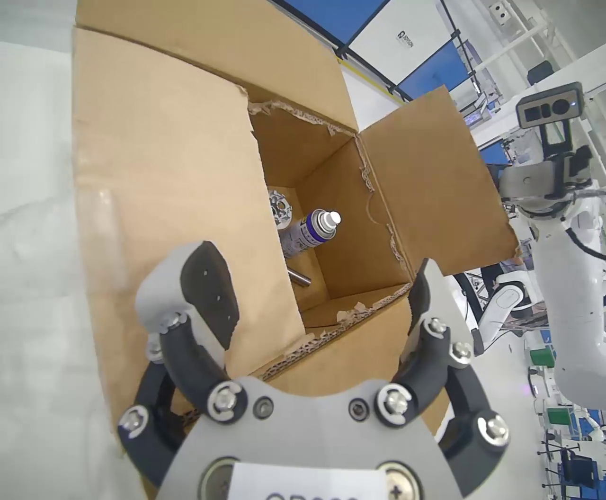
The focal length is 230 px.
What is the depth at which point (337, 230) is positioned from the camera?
389 mm

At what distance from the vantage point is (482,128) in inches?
200.43

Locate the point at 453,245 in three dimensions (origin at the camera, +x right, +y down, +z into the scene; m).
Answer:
(0.184, -0.007, 0.285)

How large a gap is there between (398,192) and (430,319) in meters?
0.27

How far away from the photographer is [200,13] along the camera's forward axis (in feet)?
0.58

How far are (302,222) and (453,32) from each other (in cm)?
384.4

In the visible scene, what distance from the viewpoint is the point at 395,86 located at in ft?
10.59

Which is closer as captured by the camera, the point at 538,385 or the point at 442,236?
the point at 442,236

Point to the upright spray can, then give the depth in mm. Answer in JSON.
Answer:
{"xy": [309, 232], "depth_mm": 299}

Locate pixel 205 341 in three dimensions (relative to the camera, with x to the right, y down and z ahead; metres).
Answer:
(-0.036, 0.032, 0.079)

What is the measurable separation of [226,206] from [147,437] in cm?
12.4

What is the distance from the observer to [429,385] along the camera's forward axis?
0.207 ft

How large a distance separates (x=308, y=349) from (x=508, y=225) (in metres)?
0.27

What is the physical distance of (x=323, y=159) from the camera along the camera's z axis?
1.153ft

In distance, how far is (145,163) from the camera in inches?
4.84

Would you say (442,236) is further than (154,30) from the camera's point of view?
Yes

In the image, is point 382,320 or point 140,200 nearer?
point 140,200

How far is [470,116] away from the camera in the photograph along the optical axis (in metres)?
4.73
